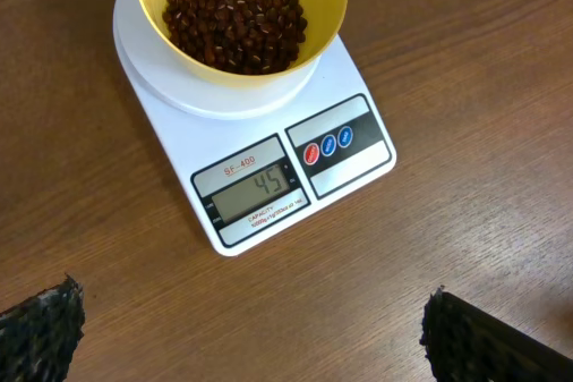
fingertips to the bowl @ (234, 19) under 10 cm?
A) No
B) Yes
A
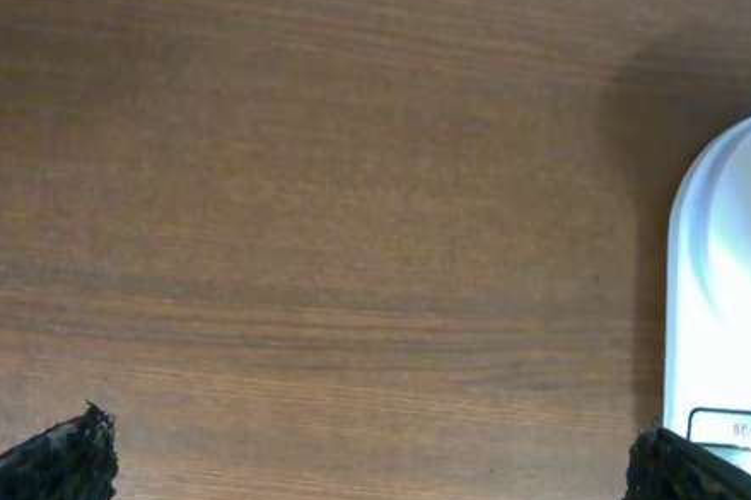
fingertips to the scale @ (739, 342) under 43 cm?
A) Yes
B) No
A
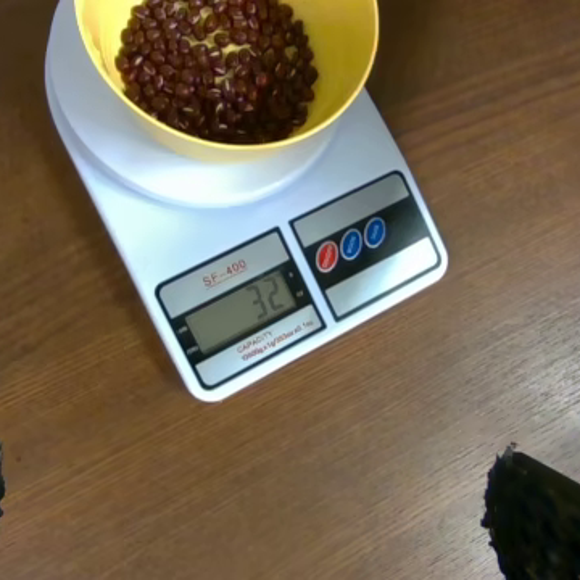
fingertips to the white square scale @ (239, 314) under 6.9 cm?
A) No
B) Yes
A
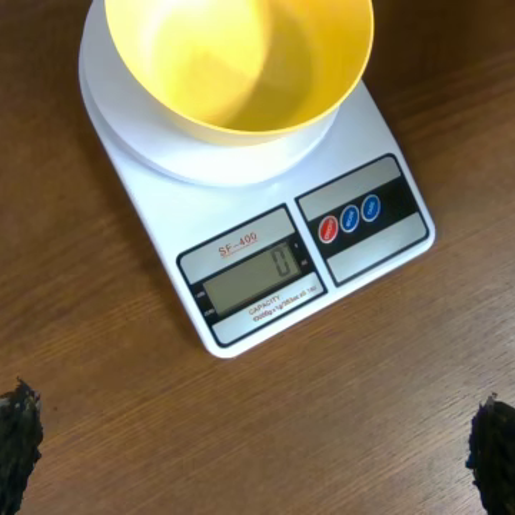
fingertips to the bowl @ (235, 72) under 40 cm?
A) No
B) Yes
B
